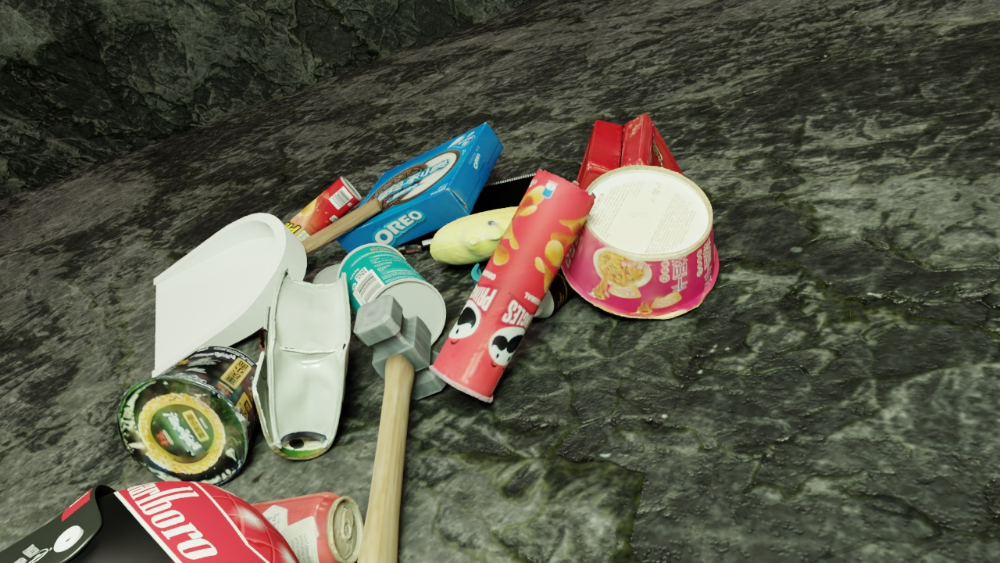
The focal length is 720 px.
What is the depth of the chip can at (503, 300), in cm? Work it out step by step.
Edges: (568, 181), (458, 390)
Actual size across the line of sight ≈ 24.0 cm
Size in pixels = sqrt((568 - 458)^2 + (390 - 181)^2) = 236 px
Depth = focal length * actual size / size in pixels = 720 * 24.0 / 236 = 73.2 cm
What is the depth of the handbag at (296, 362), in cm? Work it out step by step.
Edges: (328, 267), (308, 459)
Actual size across the line of sight ≈ 21.6 cm
Size in pixels = sqrt((328 - 308)^2 + (459 - 267)^2) = 193 px
Depth = focal length * actual size / size in pixels = 720 * 21.6 / 193 = 80.6 cm
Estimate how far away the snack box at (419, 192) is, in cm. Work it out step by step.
Edges: (339, 237), (498, 157)
Actual size across the line of sight ≈ 28.0 cm
Size in pixels = sqrt((498 - 339)^2 + (237 - 157)^2) = 178 px
Depth = focal length * actual size / size in pixels = 720 * 28.0 / 178 = 113.3 cm
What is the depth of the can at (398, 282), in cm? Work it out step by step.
Edges: (339, 265), (446, 309)
Actual size across the line of sight ≈ 14.4 cm
Size in pixels = sqrt((446 - 339)^2 + (309 - 265)^2) = 116 px
Depth = focal length * actual size / size in pixels = 720 * 14.4 / 116 = 89.4 cm
